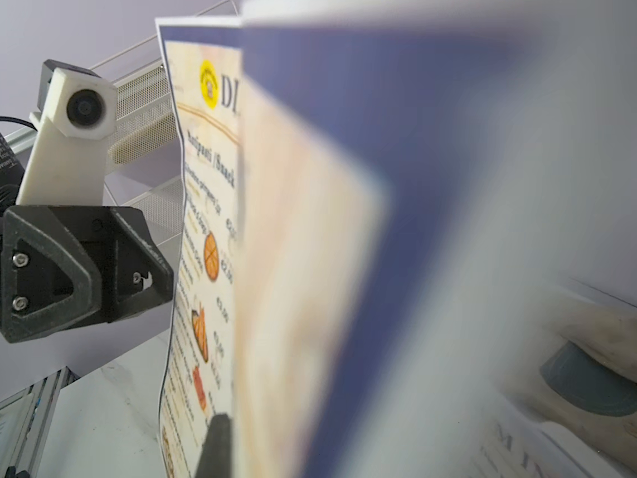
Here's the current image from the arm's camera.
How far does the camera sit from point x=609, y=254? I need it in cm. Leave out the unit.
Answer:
47.4
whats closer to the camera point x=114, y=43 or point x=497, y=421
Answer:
point x=497, y=421
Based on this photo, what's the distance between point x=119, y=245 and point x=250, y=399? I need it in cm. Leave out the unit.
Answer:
16.9
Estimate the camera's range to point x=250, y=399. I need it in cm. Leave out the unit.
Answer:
7.6
